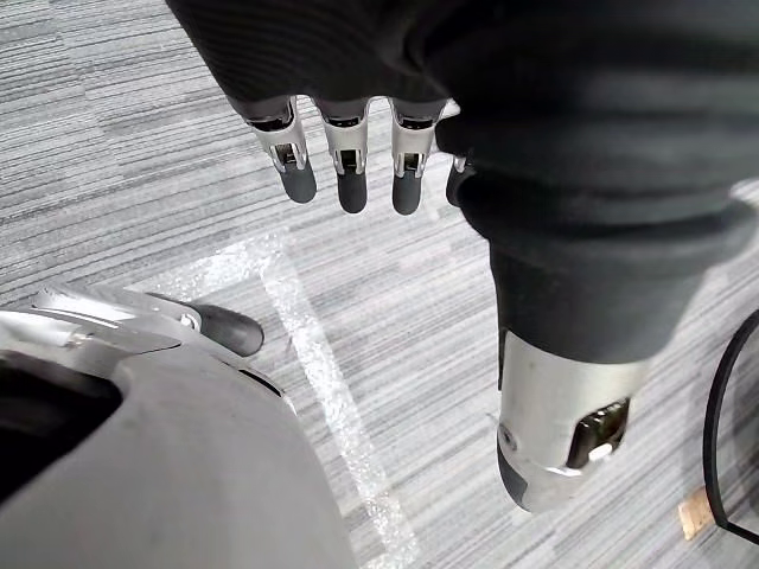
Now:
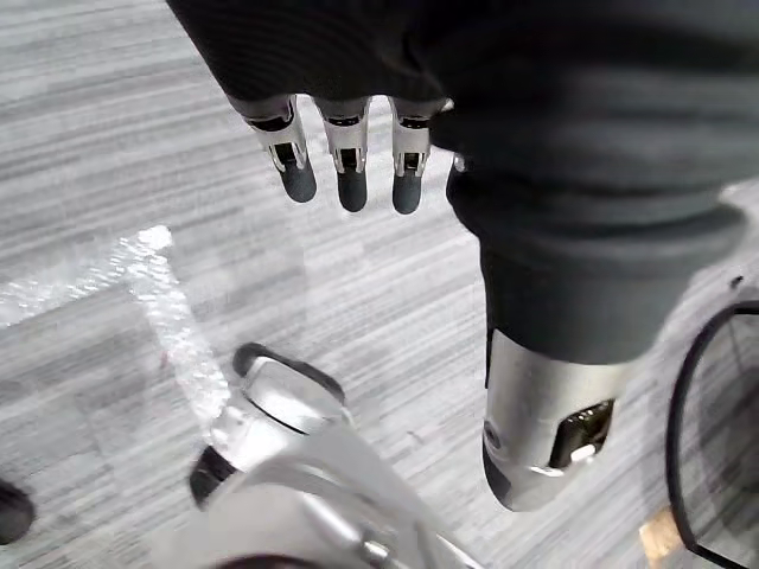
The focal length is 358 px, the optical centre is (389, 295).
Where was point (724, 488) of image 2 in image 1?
[751, 472]
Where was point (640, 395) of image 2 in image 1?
[685, 384]
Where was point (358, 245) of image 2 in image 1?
[446, 244]
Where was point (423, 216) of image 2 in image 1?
hidden
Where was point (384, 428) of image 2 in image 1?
[467, 410]
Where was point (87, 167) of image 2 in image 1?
[223, 172]
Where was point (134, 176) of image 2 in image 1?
[262, 180]
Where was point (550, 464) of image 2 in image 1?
on the gripper
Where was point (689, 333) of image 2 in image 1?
[729, 329]
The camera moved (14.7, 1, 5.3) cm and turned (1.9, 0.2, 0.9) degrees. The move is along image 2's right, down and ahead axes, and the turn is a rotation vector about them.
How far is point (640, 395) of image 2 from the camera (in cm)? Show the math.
In image 1: (685, 384)
Lens distortion: small
Corrected for the turn = (685, 384) rotated by (-1.9, -0.2, -0.9) degrees = (687, 392)
Parallax in x = 687 - 640 = 47 px
Pixels from centre = 687 - 389 = 298 px
Depth = (focal length * move right - pixels from centre * move ahead) / parallax = (358 * 14.7 - 298 * 5.3) / 47 = (5262.6 - 1579.4) / 47 = 3683.2 / 47 = 78.4 cm
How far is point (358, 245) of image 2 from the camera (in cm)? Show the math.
In image 1: (446, 244)
Lens distortion: small
Corrected for the turn = (446, 244) rotated by (-1.9, -0.2, -0.9) degrees = (444, 255)
Parallax in x = 444 - 358 = 86 px
Pixels from centre = 444 - 389 = 55 px
Depth = (focal length * move right - pixels from centre * move ahead) / parallax = (358 * 14.7 - 55 * 5.3) / 86 = (5262.6 - 291.5) / 86 = 4971.1 / 86 = 57.8 cm
